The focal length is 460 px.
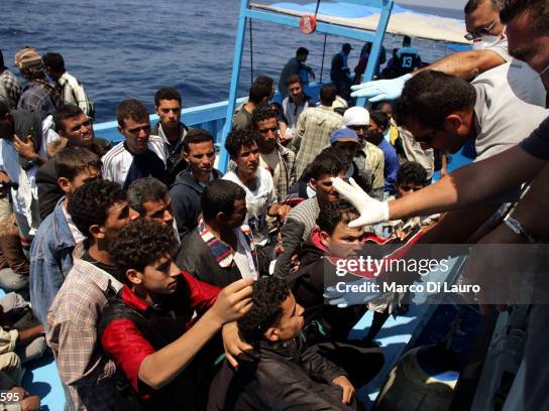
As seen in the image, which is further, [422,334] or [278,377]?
[422,334]

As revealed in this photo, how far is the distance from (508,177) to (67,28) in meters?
27.6

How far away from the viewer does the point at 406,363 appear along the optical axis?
241 cm

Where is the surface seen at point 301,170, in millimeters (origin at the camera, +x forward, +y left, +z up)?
(5200, -299, 390)

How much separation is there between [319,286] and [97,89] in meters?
14.8

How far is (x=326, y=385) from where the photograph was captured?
2.38 m

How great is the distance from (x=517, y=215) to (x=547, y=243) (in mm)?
133

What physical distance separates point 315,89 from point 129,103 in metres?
8.35

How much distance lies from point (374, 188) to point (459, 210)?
2602 mm

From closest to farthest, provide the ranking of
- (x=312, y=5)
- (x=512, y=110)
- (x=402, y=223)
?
(x=512, y=110), (x=402, y=223), (x=312, y=5)

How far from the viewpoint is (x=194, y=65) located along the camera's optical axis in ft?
67.4

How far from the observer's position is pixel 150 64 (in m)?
19.6

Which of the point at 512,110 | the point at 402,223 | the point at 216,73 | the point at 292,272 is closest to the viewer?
the point at 512,110

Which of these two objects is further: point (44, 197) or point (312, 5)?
point (312, 5)

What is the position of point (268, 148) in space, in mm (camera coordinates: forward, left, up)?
(4488, 54, 552)

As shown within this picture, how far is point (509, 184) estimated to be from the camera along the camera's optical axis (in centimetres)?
184

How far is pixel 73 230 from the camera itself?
270 cm

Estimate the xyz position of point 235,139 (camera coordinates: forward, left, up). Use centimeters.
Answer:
(374, 31, 53)

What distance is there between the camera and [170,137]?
4.52 metres

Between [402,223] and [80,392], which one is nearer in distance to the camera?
[80,392]

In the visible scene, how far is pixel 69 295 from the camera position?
210 cm

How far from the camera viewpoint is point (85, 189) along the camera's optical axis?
2.53 m

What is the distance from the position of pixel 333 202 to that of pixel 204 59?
20185mm
